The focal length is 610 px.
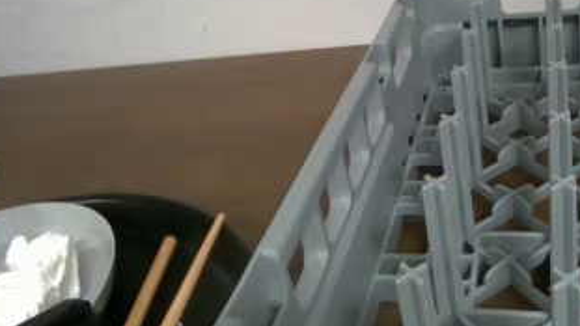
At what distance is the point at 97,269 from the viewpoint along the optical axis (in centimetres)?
39.1

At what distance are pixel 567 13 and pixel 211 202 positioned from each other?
30.9 cm

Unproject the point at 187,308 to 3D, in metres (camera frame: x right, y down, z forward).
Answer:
(-0.054, 0.079, 0.351)

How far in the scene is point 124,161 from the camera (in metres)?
0.55

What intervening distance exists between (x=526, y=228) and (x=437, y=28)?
20.2cm

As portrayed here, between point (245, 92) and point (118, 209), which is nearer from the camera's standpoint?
point (118, 209)

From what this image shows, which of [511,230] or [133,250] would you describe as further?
[133,250]

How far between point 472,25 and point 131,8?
0.40 metres

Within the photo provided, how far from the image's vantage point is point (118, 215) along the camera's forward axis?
0.45 m

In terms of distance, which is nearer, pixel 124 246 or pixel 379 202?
pixel 379 202

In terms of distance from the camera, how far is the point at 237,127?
54.6 cm

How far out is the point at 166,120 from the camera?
23.40 inches

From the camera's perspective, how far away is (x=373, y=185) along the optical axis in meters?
0.33

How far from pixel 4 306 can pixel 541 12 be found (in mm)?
408

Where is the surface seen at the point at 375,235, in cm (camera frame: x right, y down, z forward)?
(4.7, 3.9, 33.0)

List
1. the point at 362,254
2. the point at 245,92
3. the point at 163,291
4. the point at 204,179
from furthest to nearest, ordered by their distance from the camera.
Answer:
1. the point at 245,92
2. the point at 204,179
3. the point at 163,291
4. the point at 362,254

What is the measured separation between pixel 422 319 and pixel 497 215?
135mm

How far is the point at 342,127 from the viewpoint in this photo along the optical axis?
297mm

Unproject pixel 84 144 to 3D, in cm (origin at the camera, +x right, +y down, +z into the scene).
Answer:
(-18.3, -1.9, 58.8)

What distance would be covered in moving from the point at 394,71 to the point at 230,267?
0.16 m

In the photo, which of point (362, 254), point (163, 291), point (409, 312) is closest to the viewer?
point (409, 312)

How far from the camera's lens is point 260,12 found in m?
0.65

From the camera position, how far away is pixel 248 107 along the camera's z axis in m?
0.58
